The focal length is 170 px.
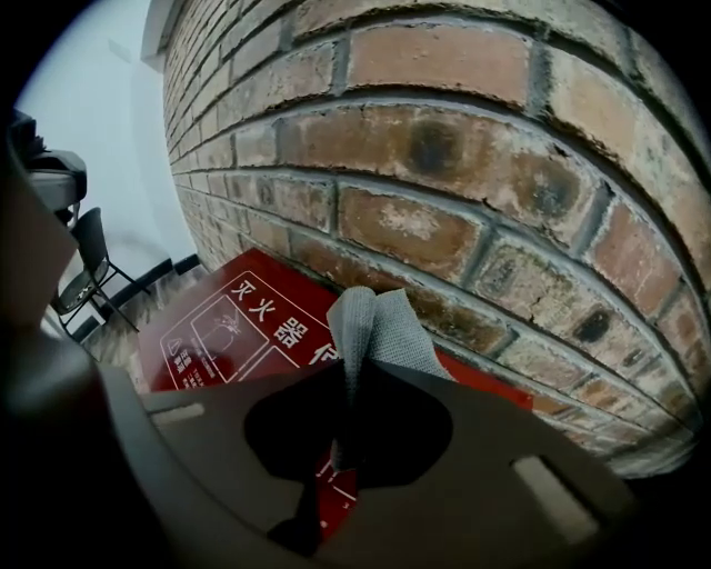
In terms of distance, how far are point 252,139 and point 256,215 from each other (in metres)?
0.105

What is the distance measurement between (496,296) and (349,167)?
0.468 feet

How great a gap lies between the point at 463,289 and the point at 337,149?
5.58 inches

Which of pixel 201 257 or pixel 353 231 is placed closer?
pixel 353 231

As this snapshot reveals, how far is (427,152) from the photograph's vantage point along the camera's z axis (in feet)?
0.266

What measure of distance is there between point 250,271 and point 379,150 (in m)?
0.179

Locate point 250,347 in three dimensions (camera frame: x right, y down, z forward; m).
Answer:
(-0.085, 0.055, 0.116)

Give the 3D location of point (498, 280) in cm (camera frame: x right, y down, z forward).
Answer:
(9.6, 0.2, 9.4)

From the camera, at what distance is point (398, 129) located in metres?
0.081

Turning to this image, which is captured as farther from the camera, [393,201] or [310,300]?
[310,300]

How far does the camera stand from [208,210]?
14.11 inches

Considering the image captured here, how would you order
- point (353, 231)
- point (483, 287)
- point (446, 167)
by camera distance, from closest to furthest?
point (446, 167) < point (483, 287) < point (353, 231)

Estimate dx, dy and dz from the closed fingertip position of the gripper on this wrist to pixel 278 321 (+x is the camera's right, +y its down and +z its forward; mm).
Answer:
(-60, -16, 28)

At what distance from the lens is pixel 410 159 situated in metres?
0.088

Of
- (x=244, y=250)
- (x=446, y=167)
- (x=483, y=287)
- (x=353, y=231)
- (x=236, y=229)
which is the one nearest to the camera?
(x=446, y=167)

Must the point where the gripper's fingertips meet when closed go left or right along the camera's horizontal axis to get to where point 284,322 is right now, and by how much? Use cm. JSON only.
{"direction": "left", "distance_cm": 5.4}

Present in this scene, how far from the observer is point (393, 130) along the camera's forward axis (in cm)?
8.3

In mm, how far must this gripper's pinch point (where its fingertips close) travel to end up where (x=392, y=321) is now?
40

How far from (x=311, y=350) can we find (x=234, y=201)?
0.284 m

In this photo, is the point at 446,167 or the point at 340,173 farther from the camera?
the point at 340,173

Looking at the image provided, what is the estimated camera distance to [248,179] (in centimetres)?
18.7

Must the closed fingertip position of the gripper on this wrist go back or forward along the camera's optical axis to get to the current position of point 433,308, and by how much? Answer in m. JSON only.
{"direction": "forward", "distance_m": 0.030}

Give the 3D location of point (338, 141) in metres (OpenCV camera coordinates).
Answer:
(-0.013, -0.102, 0.104)

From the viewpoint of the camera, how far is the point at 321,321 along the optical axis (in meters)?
0.137

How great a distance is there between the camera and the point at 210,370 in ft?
0.319

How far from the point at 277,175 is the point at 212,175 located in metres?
0.245

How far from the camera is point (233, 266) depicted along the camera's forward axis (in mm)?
184
